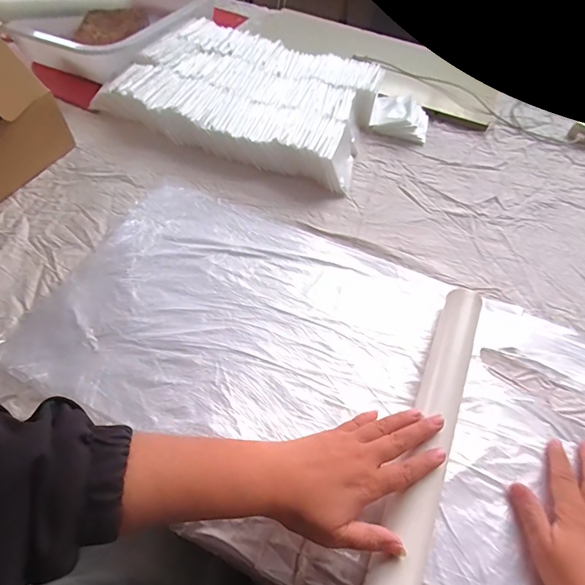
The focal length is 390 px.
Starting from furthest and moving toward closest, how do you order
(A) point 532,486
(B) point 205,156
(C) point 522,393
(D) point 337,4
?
(D) point 337,4
(B) point 205,156
(C) point 522,393
(A) point 532,486

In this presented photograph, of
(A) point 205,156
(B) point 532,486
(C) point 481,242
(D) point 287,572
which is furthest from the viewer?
(A) point 205,156

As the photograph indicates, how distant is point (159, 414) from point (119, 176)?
34.7cm

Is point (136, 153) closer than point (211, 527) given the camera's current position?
No

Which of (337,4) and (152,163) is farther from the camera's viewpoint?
(337,4)

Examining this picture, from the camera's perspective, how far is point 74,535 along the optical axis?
8.67 inches

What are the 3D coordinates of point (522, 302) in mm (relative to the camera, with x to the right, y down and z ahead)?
(280, 12, 470)

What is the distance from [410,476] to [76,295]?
386 mm

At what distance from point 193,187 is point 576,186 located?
58.8 centimetres

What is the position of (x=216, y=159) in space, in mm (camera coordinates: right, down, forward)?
(-115, -200, 581)

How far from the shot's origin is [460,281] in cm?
48.1

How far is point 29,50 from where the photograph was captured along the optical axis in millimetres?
721

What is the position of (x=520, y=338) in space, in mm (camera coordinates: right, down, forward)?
(257, 51, 435)

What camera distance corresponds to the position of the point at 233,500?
26.6 centimetres

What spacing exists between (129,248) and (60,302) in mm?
97

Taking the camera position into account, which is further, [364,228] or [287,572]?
[364,228]

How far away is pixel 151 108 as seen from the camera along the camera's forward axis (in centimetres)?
55.5

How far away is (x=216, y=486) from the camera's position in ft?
0.865

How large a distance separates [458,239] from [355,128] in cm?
24.6

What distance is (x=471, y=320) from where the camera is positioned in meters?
0.418

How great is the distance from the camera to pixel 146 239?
48.4cm

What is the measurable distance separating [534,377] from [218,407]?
335mm

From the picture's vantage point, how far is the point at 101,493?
23.3 centimetres
